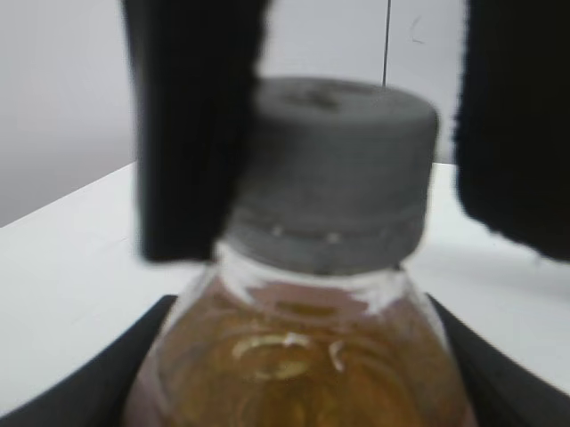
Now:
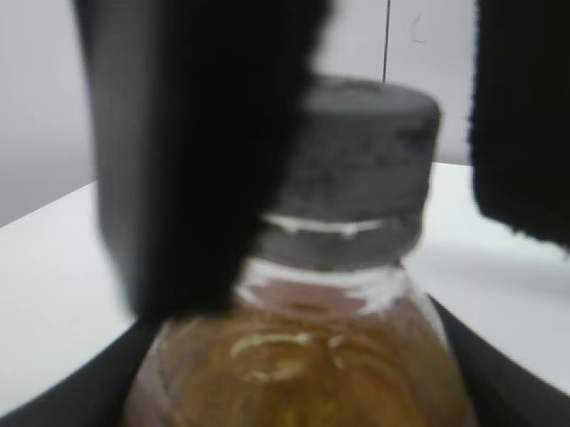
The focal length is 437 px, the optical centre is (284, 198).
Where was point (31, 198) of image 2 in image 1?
[32, 198]
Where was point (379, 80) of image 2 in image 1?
[379, 83]
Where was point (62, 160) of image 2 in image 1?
[63, 160]
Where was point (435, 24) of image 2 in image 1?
[436, 24]
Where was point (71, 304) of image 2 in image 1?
[71, 305]
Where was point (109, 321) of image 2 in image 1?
[109, 322]
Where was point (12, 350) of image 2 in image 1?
[12, 351]
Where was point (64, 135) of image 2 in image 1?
[65, 135]
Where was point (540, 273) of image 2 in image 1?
[538, 274]
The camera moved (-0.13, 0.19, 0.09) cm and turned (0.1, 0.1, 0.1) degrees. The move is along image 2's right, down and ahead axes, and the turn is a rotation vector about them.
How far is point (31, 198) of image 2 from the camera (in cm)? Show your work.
In image 1: (32, 198)
Lens distortion: small
With the camera's turn undone = (32, 198) rotated by (-0.1, -0.1, -0.1) degrees = (31, 199)
Parallax in y = 199 - 198 = 1 px, too small to triangulate
Depth ~ 59.3 cm
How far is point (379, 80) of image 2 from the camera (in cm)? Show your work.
In image 1: (379, 83)
Lens distortion: small
With the camera's turn undone = (379, 83) rotated by (-0.1, -0.1, -0.1) degrees = (378, 84)
Parallax in y = 84 - 80 = 4 px, too small to triangulate
Depth ~ 60.6 cm
